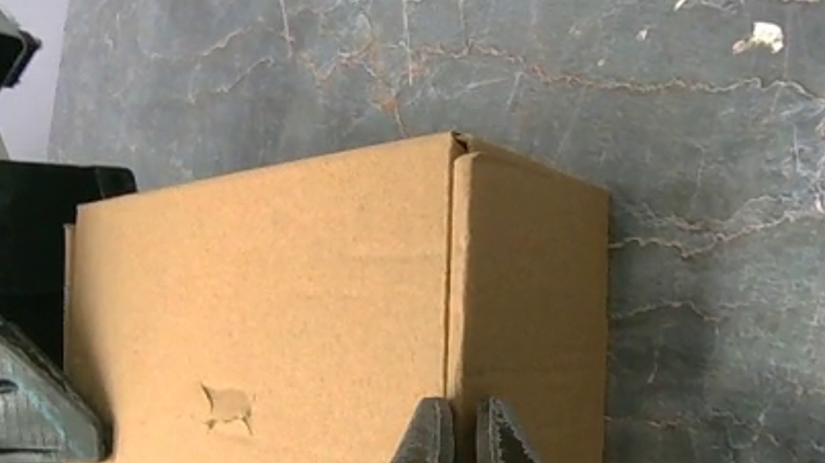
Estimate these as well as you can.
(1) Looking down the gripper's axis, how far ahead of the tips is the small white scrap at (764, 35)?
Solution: 6.1 centimeters ahead.
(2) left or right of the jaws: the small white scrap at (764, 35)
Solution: Should be right.
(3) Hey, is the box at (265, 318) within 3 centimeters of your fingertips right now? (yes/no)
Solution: No
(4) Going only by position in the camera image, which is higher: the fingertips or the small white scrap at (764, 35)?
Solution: The small white scrap at (764, 35) is higher in the camera image.
